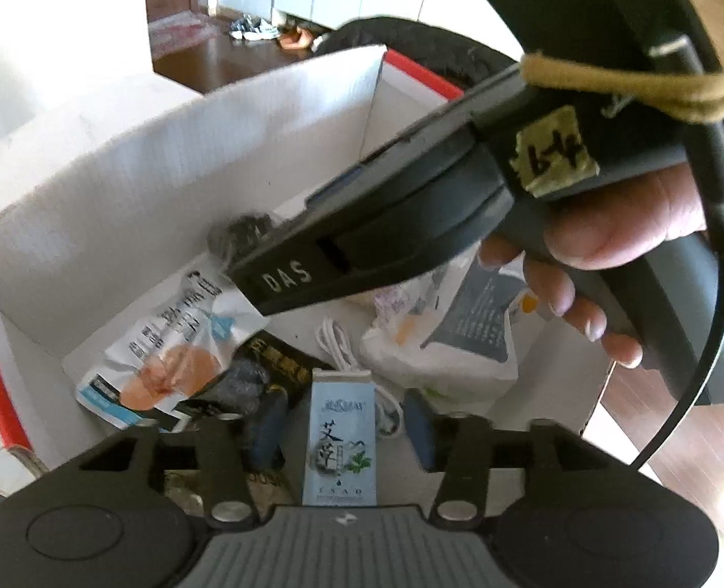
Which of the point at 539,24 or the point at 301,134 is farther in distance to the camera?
the point at 301,134

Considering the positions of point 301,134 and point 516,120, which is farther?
point 301,134

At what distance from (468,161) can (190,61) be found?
2.36 metres

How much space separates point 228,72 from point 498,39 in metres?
1.37

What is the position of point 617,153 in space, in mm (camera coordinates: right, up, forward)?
(49, 27, 58)

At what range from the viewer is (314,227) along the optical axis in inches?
3.47

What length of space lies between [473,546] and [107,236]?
20.9 centimetres

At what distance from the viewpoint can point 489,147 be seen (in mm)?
77

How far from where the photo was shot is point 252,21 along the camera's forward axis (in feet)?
6.38

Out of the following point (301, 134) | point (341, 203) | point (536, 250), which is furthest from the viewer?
point (301, 134)

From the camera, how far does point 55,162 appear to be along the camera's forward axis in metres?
0.27

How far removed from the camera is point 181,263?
0.24 m

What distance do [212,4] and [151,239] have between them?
3.01 meters

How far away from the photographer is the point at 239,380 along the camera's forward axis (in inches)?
6.97

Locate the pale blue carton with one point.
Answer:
(340, 439)

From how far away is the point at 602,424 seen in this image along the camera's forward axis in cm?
24.1

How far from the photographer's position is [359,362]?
8.79 inches

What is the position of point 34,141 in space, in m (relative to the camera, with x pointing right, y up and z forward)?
(-0.352, 0.171, 0.278)
